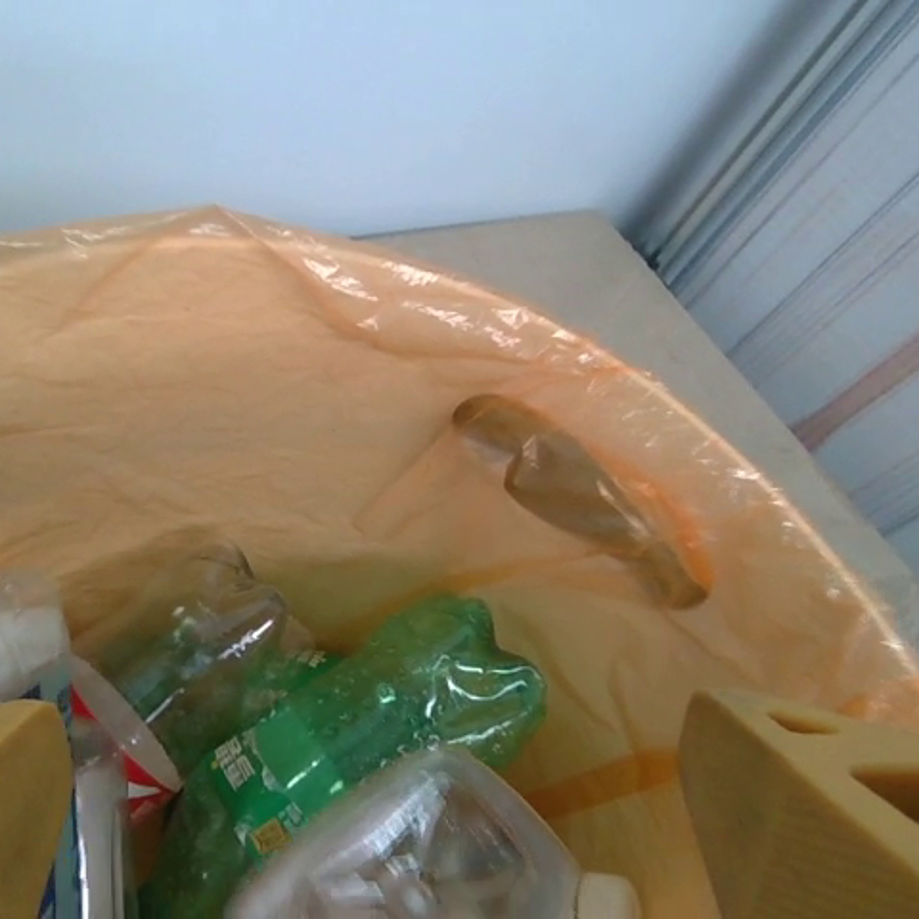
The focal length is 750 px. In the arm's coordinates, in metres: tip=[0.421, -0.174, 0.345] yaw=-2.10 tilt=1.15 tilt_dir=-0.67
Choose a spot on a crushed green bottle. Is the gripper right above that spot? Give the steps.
Crushed green bottle: pixel (380, 736)
Spot straight below the gripper: (192, 899)
Offset right in the image ~ 0.046 m
Offset up in the image ~ 0.041 m
Image right, in the arm's axes = (cos(yaw), sin(yaw)) = (cos(-2.10), sin(-2.10)) = (-0.505, -0.863)
Image up, in the arm's axes = (-sin(yaw), cos(yaw)) = (0.863, -0.505)
Move = offset right * image right + offset up * image up = 0.046 * (-0.505, -0.863) + 0.041 * (0.863, -0.505) = (0.012, -0.060) m
Goal = tip + move = (0.421, -0.174) + (0.012, -0.060) = (0.433, -0.234) m
Length of the move = sqrt(0.012**2 + (-0.060)**2) = 0.061 m
Lined up (within 0.02 m)? 0.061 >= 0.02, so no
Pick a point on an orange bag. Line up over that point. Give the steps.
Orange bag: pixel (140, 422)
Spot straight below the gripper: (192, 899)
Offset right in the image ~ -0.041 m
Offset up in the image ~ 0.105 m
Image right, in the arm's axes = (cos(yaw), sin(yaw)) = (cos(-2.10), sin(-2.10)) = (-0.505, -0.863)
Image up, in the arm's axes = (-sin(yaw), cos(yaw)) = (0.863, -0.505)
Move = offset right * image right + offset up * image up = -0.041 * (-0.505, -0.863) + 0.105 * (0.863, -0.505) = (0.111, -0.018) m
Goal = tip + move = (0.421, -0.174) + (0.111, -0.018) = (0.532, -0.192) m
Length of the move = sqrt(0.111**2 + (-0.018)**2) = 0.112 m
Lined up already (within 0.02 m)? 0.112 >= 0.02, so no
